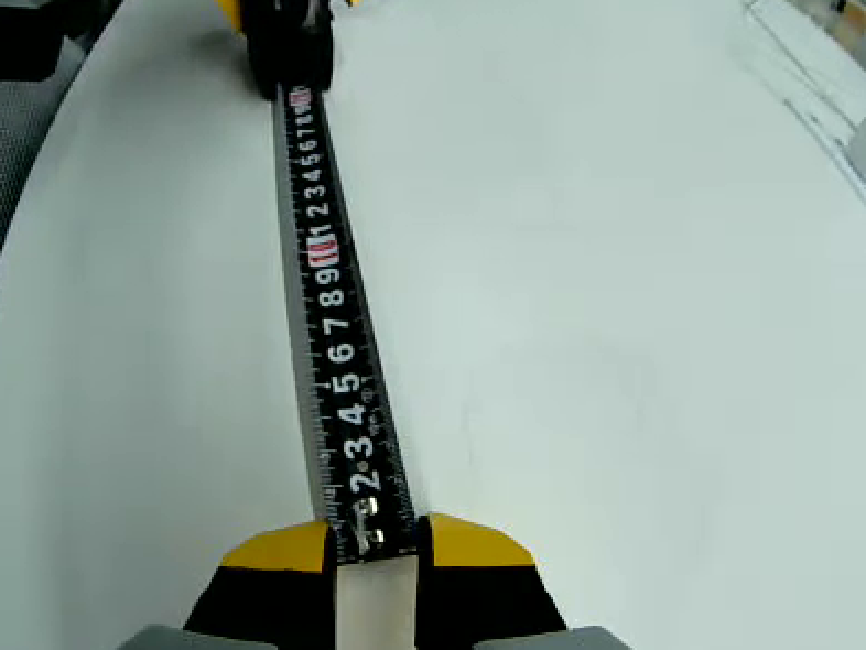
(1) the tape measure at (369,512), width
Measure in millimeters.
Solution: About 27 mm.
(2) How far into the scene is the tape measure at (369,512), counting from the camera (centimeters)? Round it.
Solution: About 12 cm.
